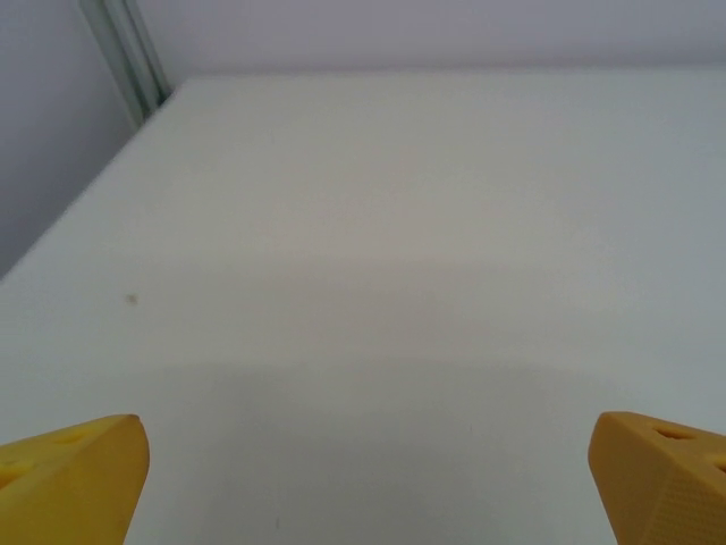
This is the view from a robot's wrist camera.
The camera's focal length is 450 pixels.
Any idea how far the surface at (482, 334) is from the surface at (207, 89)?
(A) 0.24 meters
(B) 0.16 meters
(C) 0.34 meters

(C)

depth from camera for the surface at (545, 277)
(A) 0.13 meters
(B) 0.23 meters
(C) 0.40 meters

(B)

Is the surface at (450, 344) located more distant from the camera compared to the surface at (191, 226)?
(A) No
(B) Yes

(A)

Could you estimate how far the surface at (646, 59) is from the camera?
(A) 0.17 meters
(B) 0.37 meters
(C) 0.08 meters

(B)

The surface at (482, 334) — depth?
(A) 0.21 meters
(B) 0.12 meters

(A)

